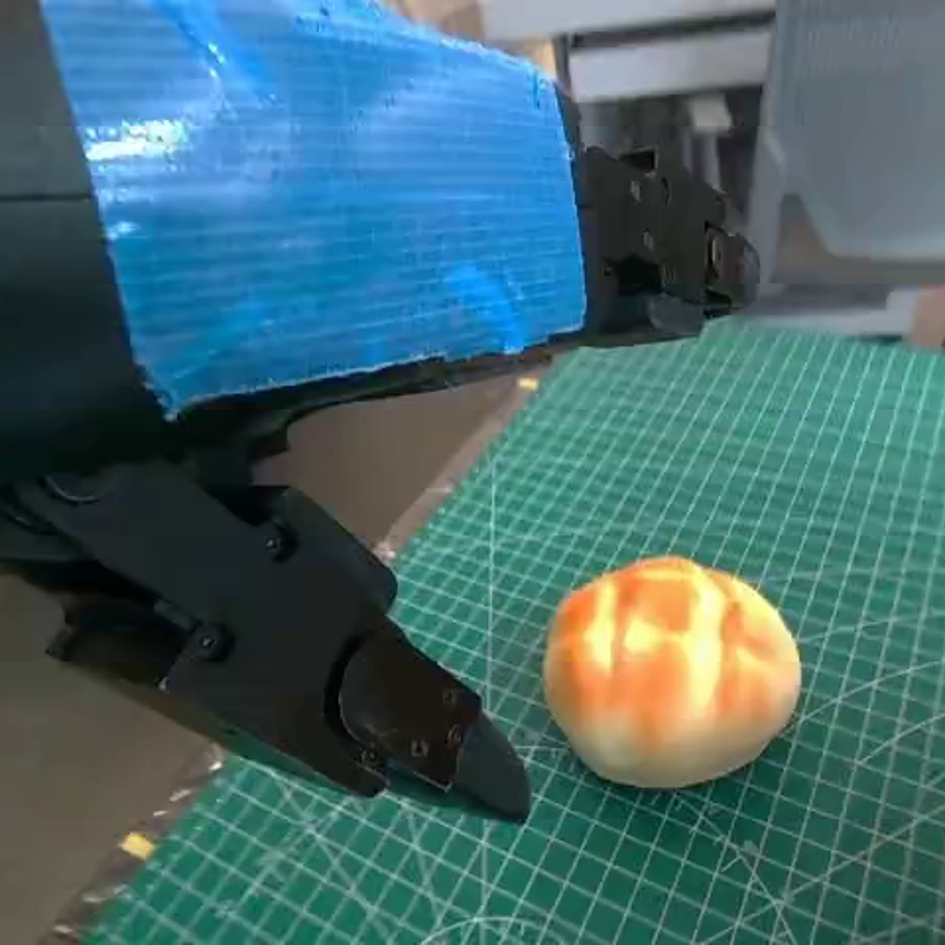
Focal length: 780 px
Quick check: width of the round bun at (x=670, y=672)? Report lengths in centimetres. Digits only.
7.4
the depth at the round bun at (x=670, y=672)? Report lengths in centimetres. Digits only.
21.4
